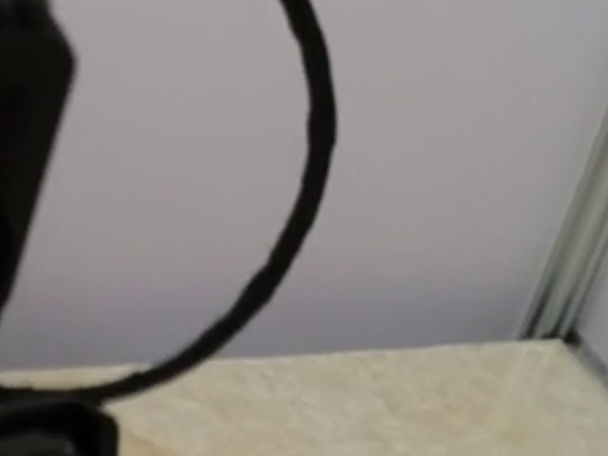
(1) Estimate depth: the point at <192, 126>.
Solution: 71 cm.
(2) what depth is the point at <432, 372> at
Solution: 81 cm.
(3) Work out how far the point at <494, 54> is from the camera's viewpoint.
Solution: 79 cm.
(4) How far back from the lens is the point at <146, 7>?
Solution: 65 cm.
